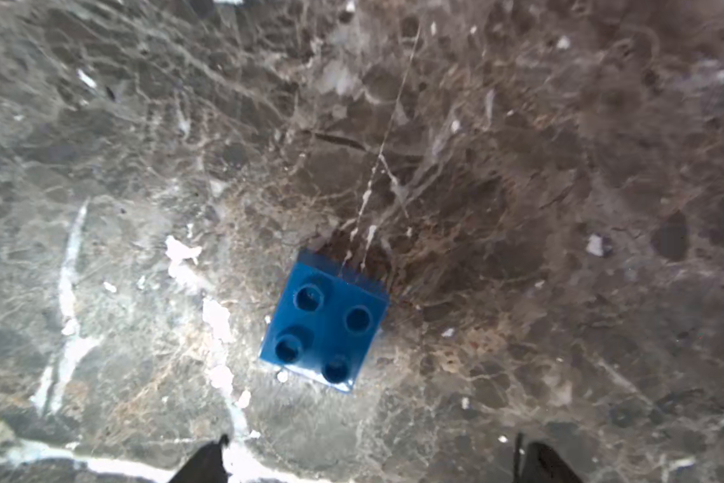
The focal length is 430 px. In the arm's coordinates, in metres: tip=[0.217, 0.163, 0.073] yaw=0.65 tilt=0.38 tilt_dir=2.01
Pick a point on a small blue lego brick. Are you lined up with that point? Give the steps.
Small blue lego brick: pixel (331, 308)
Going straight down, the gripper lands at: (361, 377)
Gap right in the image ≈ -0.009 m
Gap up in the image ≈ 0.021 m
Image right, in the arm's axes = (cos(yaw), sin(yaw)) = (cos(0.65), sin(0.65)) = (0.796, 0.605)
Image up, in the arm's axes = (-sin(yaw), cos(yaw)) = (-0.605, 0.796)
Move = gap right * image right + gap up * image up = -0.009 * (0.796, 0.605) + 0.021 * (-0.605, 0.796) = (-0.020, 0.011) m
Goal = tip + move = (0.217, 0.163) + (-0.020, 0.011) = (0.197, 0.174) m
Distance to move = sqrt((-0.020)^2 + 0.011^2) = 0.023 m
Lined up (within 0.02 m)? 0.023 >= 0.02, so no
